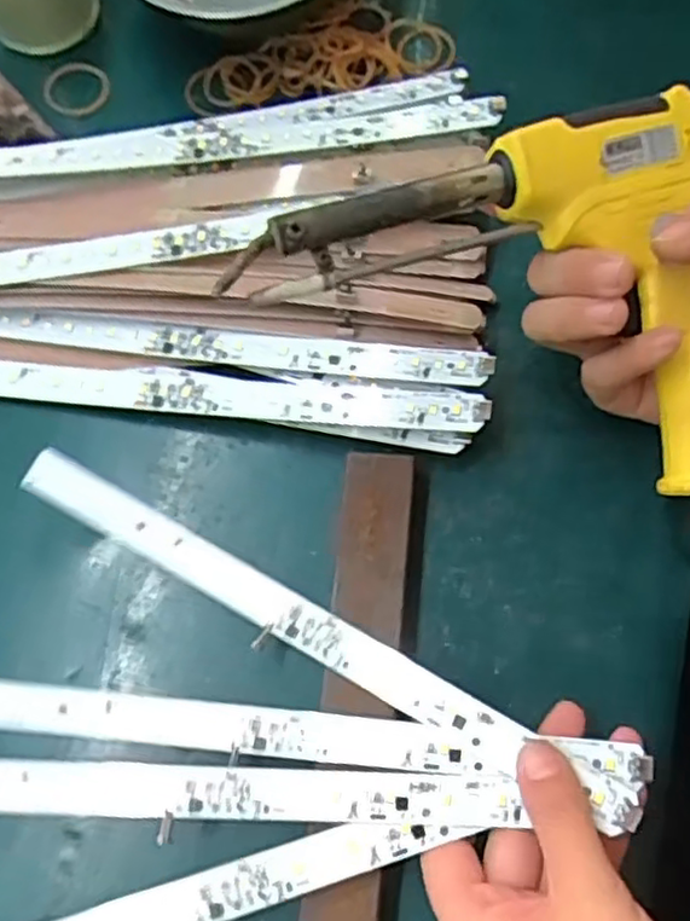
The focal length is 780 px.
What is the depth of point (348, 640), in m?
0.31
